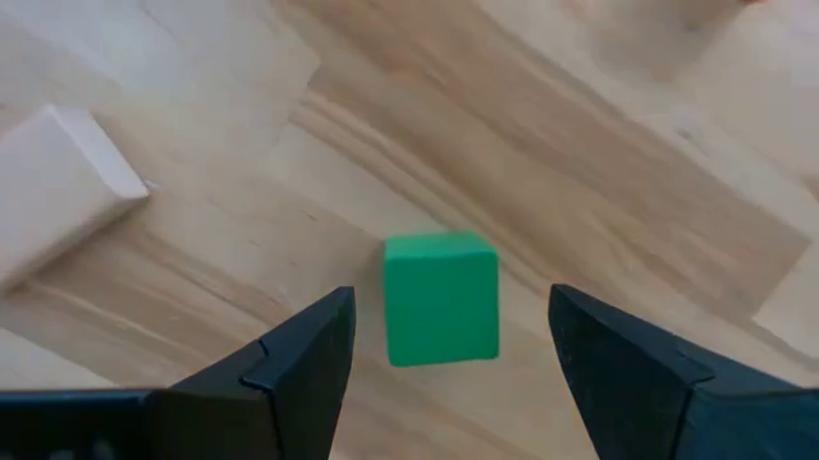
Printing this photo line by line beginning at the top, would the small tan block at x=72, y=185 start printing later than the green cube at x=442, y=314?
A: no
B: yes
A
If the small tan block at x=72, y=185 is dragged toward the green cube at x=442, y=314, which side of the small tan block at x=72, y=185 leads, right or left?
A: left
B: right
B
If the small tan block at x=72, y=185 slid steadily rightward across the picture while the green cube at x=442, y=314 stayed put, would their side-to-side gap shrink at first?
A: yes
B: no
A
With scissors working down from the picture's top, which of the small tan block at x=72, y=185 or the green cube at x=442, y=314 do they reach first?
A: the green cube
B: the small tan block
B
